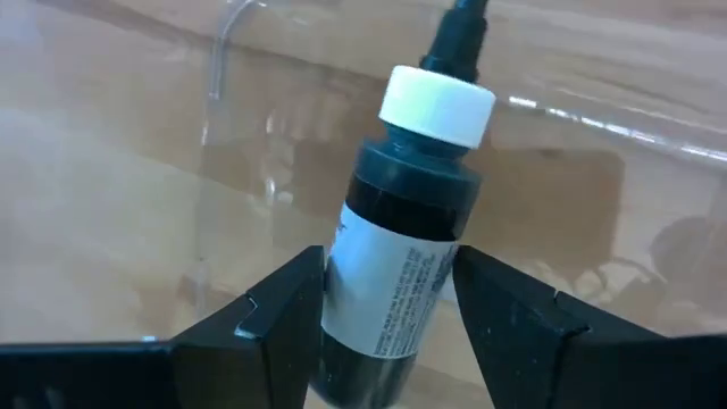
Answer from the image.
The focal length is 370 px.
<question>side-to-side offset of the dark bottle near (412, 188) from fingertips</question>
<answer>Right: 1 millimetre</answer>
